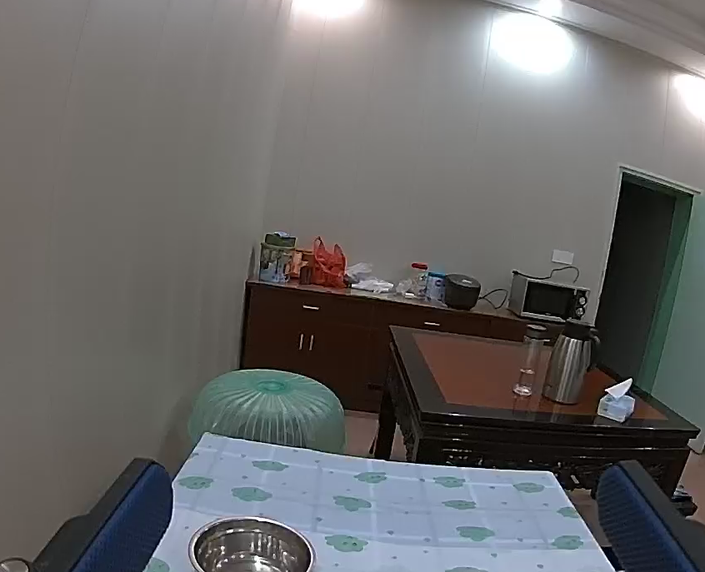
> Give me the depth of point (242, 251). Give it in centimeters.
288.7 centimeters
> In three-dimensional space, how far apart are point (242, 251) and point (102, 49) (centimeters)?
203.1 centimeters
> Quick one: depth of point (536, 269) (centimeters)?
361.9 centimeters
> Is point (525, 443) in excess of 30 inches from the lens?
yes
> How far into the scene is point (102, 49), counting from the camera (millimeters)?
880 millimeters
